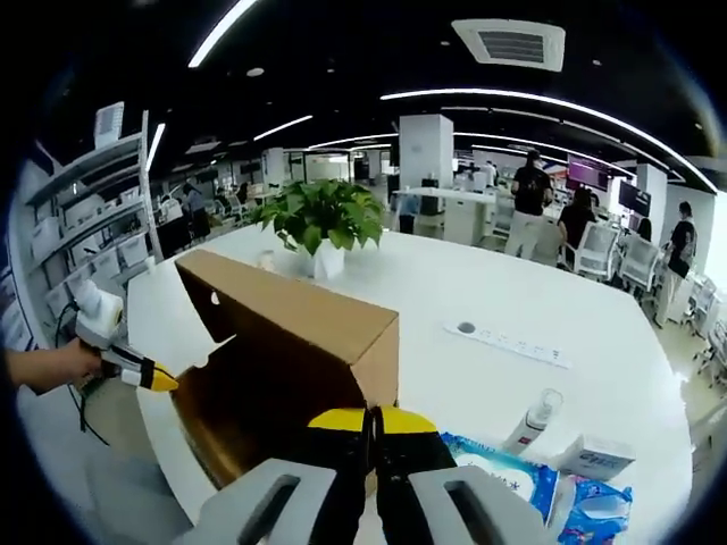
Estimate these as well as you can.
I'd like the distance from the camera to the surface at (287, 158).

~5.65 meters

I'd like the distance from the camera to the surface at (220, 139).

~3.95 meters

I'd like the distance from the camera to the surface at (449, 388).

~0.35 meters

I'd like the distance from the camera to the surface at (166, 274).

~0.86 meters

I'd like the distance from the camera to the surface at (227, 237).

~1.35 meters

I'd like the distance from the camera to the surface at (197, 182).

~4.43 meters

